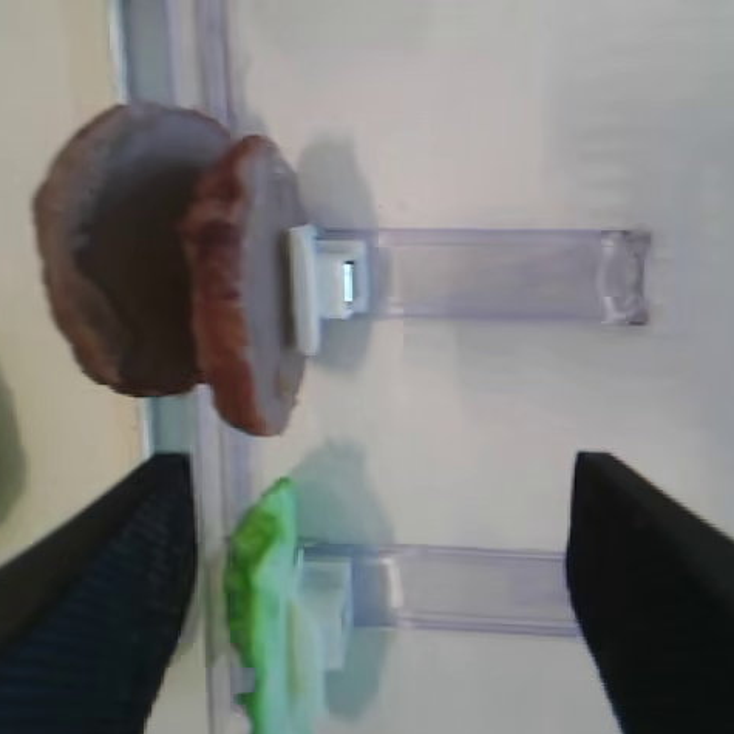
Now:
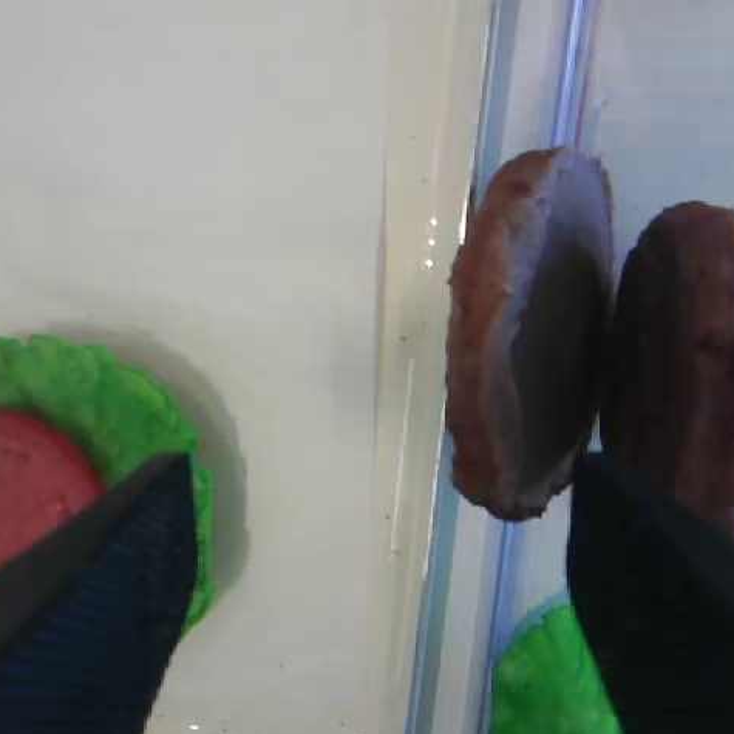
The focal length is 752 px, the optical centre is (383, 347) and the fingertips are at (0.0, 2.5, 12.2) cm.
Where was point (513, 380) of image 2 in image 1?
[86, 280]
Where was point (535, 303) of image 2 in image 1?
[105, 222]
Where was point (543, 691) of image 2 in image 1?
[261, 554]
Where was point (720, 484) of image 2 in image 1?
[214, 338]
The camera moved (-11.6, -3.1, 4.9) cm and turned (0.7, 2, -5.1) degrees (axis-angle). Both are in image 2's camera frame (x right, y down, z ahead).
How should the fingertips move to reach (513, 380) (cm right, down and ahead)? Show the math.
In image 1: (86, 280)
Lens distortion: small
With the camera's turn undone = (86, 280) rotated by (-0.7, -2, 5.1) degrees = (63, 261)
Disparity in x = 63 − 513 = -450 px
Pixels from centre = 63 − 383 = -320 px
Depth = (focal length × move right − pixels from centre × move ahead) ÷ disparity = (752 × (-11.6) − (-320) × 4.9) ÷ (-450) = (-8723.2 − (-1568)) ÷ (-450) = -7155.2 ÷ (-450) = 15.9 cm
Right of the camera = (x − centre x) × depth ÷ focal length = (513 − 383) × 15.9 ÷ 752 = 2.7 cm
Down from the camera = (y − centre y) × depth ÷ focal length = (380 − 347) × 15.9 ÷ 752 = 0.7 cm
Offset = (right, down, depth) − fingertips = (2.7, 0.7, 15.9) − (0.0, 2.5, 12.2) = (2.7, -1.8, 3.7) cm
Would closing now pinch that exact spot? no
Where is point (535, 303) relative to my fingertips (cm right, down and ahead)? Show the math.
In image 1: (105, 222)
Lens distortion: small
With the camera's turn undone = (105, 222) rotated by (-0.7, -2, 5.1) degrees = (87, 204)
Disparity in x = 87 − 535 = -448 px
Pixels from centre = 87 − 383 = -296 px
Depth = (focal length × move right − pixels from centre × move ahead) ÷ disparity = (752 × (-11.6) − (-296) × 4.9) ÷ (-448) = (-8723.2 − (-1450.4)) ÷ (-448) = -7272.8 ÷ (-448) = 16.2 cm
Right of the camera = (x − centre x) × depth ÷ focal length = (535 − 383) × 16.2 ÷ 752 = 3.3 cm
Down from the camera = (y − centre y) × depth ÷ focal length = (303 − 347) × 16.2 ÷ 752 = -0.9 cm
Offset = (right, down, depth) − fingertips = (3.3, -0.9, 16.2) − (0.0, 2.5, 12.2) = (3.3, -3.4, 4.0) cm
Would closing now pinch that exact spot? no
